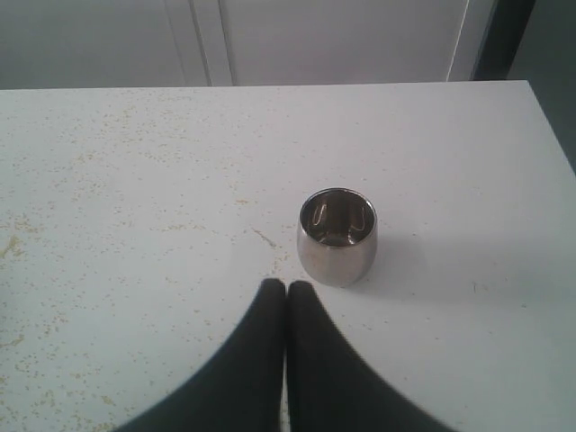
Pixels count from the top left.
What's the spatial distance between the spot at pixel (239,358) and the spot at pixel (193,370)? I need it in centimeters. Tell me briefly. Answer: They're about 34.9 centimetres apart.
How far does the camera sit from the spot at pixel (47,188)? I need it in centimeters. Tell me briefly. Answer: Approximately 56.1 centimetres.
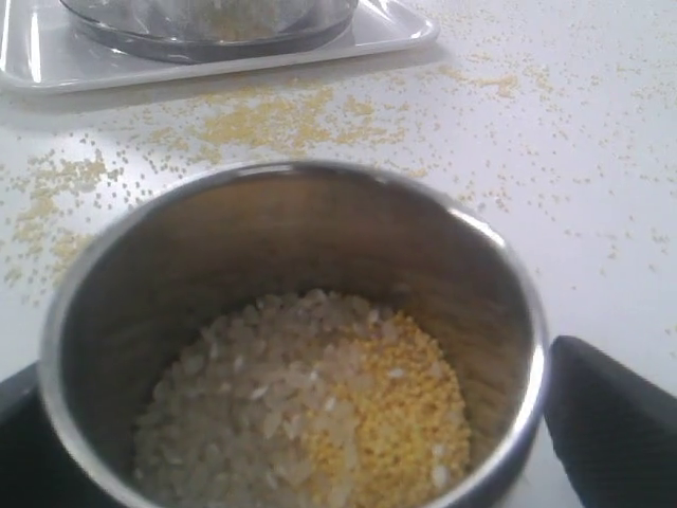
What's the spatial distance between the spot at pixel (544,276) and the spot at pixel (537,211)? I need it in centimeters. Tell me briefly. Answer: They're about 4.0 centimetres apart.
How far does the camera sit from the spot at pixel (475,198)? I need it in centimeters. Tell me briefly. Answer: Approximately 22.4 centimetres.
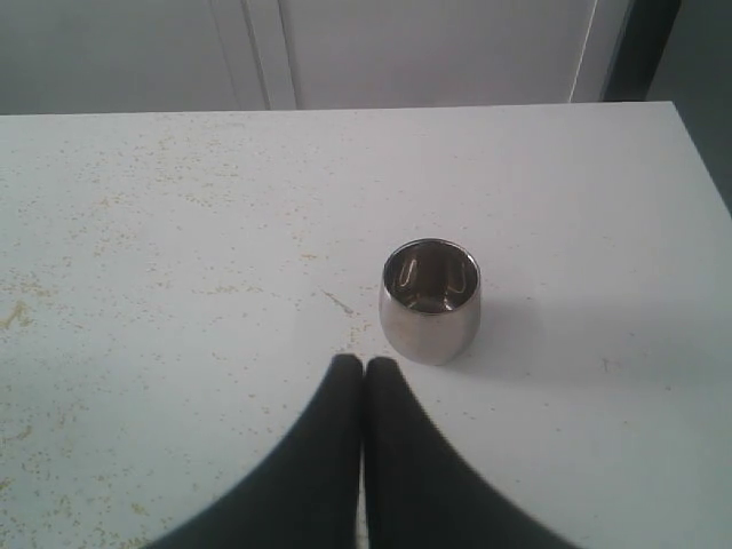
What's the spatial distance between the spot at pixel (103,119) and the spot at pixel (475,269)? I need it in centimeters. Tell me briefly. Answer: They're about 52.8 centimetres apart.
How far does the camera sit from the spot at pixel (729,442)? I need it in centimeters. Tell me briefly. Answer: Approximately 38.3 centimetres.
